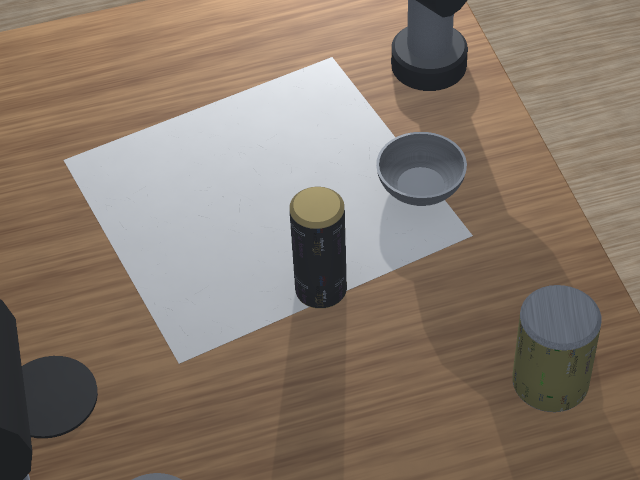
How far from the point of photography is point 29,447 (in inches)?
30.71

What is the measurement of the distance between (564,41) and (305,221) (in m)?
1.831

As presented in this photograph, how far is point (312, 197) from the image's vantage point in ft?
4.569

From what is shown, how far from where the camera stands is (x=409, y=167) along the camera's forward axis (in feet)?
5.214

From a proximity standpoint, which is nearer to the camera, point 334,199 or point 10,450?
point 10,450

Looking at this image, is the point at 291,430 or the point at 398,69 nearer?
the point at 291,430

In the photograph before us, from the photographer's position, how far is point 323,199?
54.75 inches

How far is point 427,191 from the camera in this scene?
5.142 ft

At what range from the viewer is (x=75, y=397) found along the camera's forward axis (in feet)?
4.625

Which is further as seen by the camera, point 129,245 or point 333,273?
point 129,245

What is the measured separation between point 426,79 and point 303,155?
0.171 meters

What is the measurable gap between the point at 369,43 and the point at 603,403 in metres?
0.558

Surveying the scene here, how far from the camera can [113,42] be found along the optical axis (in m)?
1.743

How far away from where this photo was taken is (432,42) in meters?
1.634

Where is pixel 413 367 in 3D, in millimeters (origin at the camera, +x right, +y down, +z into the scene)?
(92, 125, 1425)

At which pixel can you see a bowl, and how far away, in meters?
(421, 168), 1.589 meters

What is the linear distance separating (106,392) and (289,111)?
41.9cm

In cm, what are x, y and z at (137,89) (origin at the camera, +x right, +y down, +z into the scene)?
(-21.3, -17.5, 169.0)
